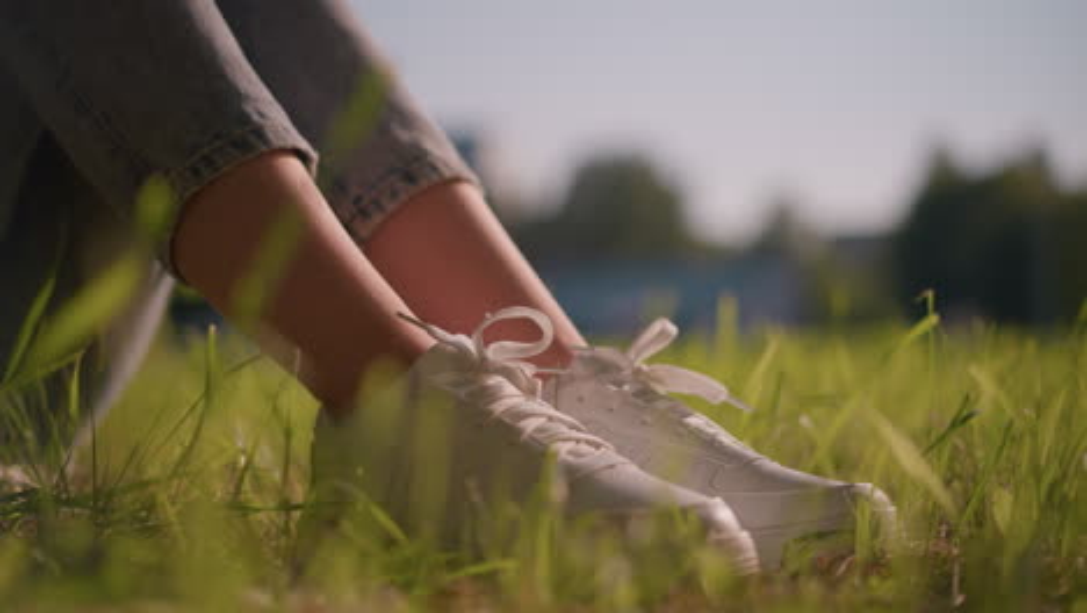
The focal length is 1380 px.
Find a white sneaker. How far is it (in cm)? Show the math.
Pixel: (491, 449)
Opposite edges: (319, 421), (751, 542)
Apparent size = sqrt((751 - 319)^2 + (542 - 421)^2) = 449 px
Actual size: about 26.1 cm
Distance = focal length * actual size / apparent size = 1380 * 26.1 / 449 = 80.2 cm
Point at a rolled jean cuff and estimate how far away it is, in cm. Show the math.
Pixel: (224, 163)
Opposite edges: (156, 247), (289, 124)
Apparent size = sqrt((289 - 156)^2 + (247 - 124)^2) = 181 px
Actual size: about 10.4 cm
Distance = focal length * actual size / apparent size = 1380 * 10.4 / 181 = 79.3 cm
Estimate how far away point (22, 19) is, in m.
0.818
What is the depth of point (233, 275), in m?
0.807
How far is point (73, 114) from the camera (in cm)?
81.2
